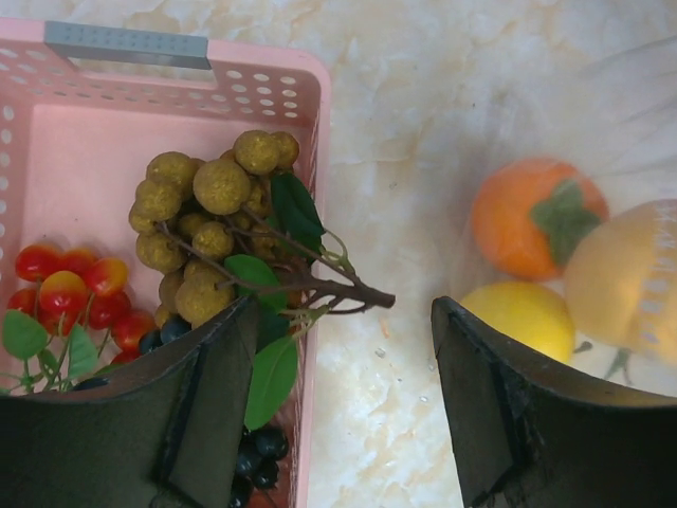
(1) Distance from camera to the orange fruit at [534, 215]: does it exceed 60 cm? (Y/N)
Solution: N
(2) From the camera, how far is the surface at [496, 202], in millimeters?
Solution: 254 mm
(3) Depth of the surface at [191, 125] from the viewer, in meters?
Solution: 0.287 m
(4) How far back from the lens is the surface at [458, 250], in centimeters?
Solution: 30.5 cm
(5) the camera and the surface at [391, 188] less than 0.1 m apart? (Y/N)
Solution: N
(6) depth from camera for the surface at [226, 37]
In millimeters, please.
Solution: 292 mm
